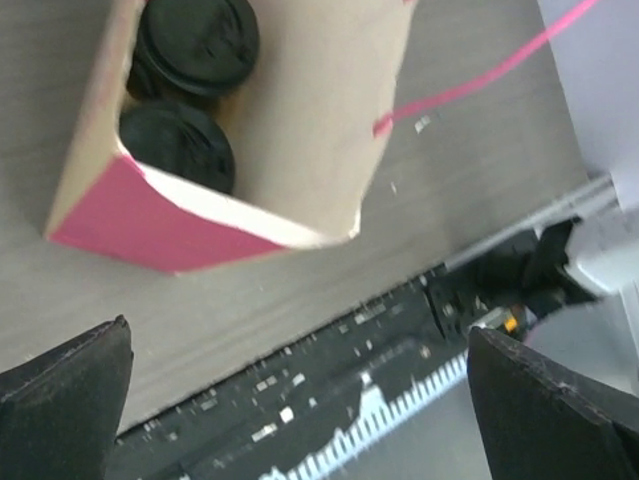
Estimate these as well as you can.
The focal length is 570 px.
The straight-line distance between the gripper tips and the black lid near column 200, row 35 is 309 mm.
